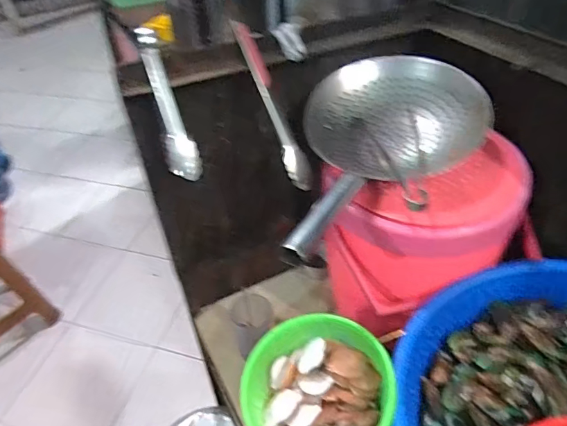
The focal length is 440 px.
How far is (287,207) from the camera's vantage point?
994mm

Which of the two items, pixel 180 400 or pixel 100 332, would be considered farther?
pixel 100 332

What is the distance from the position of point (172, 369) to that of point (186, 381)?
2.80 inches

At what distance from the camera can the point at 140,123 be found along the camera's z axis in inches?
28.76

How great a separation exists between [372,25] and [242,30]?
257mm

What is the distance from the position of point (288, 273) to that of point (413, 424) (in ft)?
1.74

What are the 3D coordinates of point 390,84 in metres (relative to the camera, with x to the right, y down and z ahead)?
(0.206, -0.247, 0.845)

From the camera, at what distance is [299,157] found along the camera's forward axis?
29.08 inches

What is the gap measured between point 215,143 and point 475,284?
527mm

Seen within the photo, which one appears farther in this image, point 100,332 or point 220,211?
point 100,332

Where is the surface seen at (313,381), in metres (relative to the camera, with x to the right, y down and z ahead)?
(0.047, 0.261, 0.682)

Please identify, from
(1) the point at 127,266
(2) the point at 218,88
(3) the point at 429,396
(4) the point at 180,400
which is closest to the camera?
(3) the point at 429,396

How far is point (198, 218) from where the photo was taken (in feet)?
3.07

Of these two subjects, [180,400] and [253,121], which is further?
[180,400]

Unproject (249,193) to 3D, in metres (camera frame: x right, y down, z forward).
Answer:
(-0.073, -0.042, 0.939)

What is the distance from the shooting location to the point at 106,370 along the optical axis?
5.834 ft

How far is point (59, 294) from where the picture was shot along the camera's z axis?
6.639 ft

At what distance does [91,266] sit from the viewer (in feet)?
7.06

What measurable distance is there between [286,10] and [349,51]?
0.28 m

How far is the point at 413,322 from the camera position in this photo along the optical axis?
68.7cm

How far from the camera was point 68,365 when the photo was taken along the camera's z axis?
176.7 cm

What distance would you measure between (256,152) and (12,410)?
4.863 feet

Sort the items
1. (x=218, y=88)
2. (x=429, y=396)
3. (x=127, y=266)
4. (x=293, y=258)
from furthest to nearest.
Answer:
1. (x=127, y=266)
2. (x=218, y=88)
3. (x=429, y=396)
4. (x=293, y=258)
